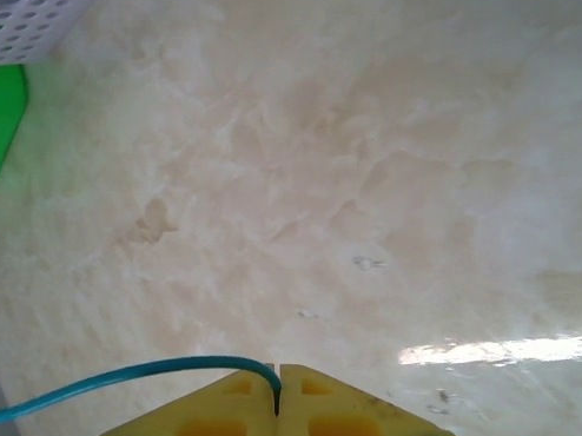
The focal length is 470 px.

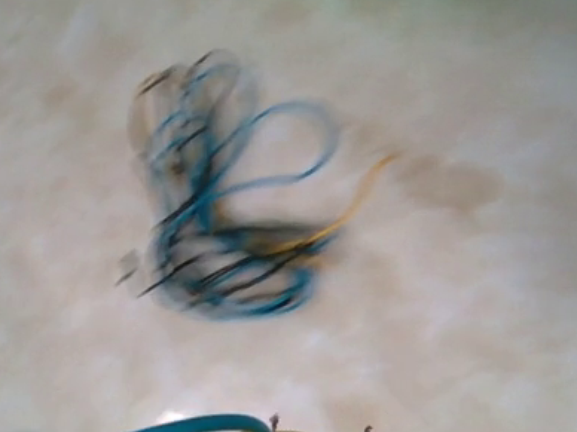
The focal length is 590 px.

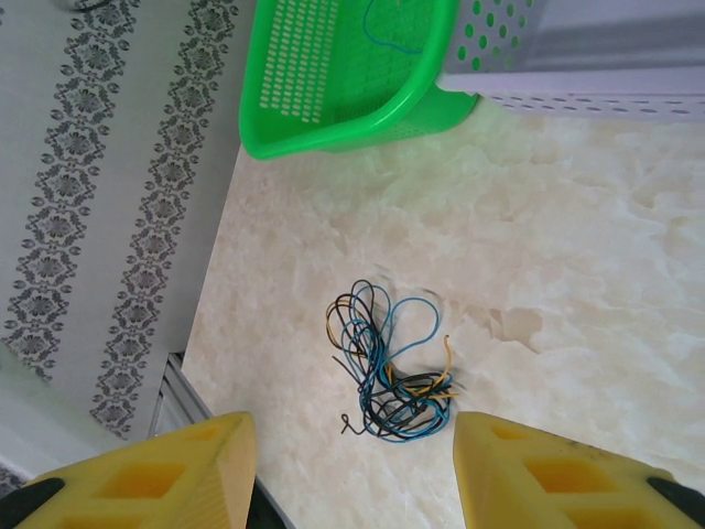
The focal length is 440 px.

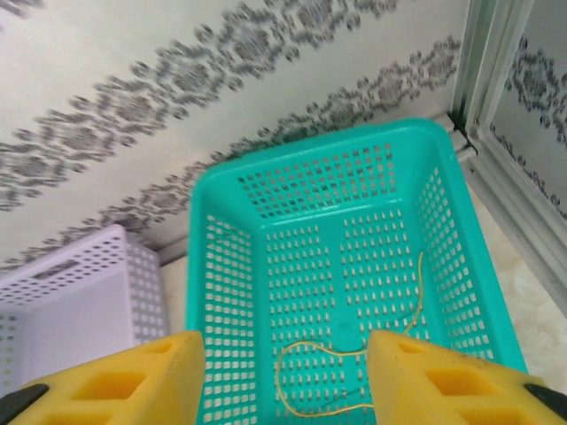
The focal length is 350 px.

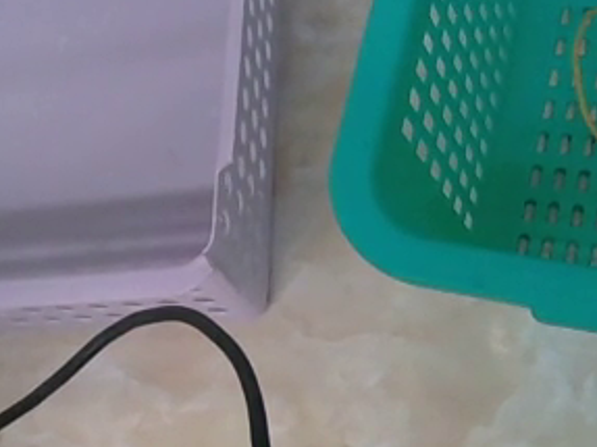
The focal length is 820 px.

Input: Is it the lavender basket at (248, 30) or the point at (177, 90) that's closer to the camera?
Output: The lavender basket at (248, 30) is nearer.
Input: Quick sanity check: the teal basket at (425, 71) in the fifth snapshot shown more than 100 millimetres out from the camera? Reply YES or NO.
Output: YES.
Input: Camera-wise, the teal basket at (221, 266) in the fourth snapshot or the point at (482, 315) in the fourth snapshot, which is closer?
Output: The point at (482, 315) in the fourth snapshot, I think.
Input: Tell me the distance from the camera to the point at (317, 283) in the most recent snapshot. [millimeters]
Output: Around 339 millimetres.
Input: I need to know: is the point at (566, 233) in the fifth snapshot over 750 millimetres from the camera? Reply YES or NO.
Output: NO.
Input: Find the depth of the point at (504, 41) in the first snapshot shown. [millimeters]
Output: Estimated at 163 millimetres.
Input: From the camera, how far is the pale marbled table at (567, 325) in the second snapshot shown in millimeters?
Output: The pale marbled table at (567, 325) in the second snapshot shown sits about 240 millimetres away.
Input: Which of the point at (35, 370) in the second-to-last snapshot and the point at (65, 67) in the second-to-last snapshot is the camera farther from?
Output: the point at (35, 370) in the second-to-last snapshot
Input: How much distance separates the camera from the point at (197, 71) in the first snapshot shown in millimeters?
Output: I'd estimate 254 millimetres.
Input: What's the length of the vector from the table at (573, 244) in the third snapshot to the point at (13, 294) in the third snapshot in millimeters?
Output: Close to 691 millimetres.
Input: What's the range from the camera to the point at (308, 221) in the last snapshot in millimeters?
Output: That's 351 millimetres.
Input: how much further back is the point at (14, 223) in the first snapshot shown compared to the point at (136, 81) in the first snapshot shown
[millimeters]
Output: 177 millimetres behind.
